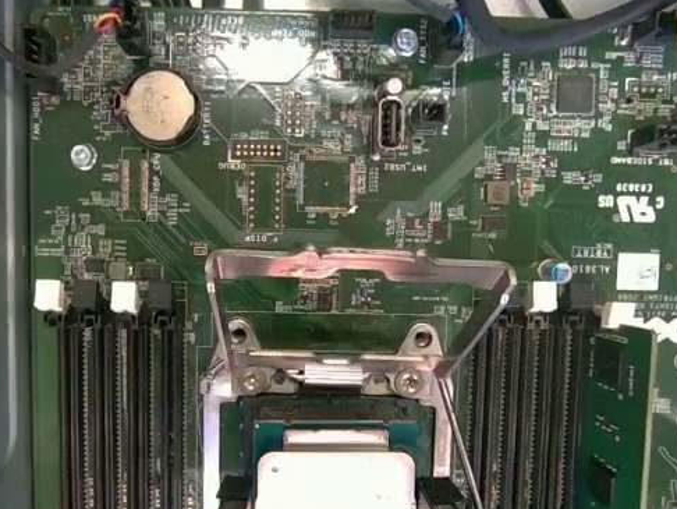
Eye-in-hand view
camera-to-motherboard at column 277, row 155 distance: 167 millimeters.
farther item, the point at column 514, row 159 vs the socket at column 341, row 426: The point at column 514, row 159.
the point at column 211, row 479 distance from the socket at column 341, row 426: 50 millimeters.
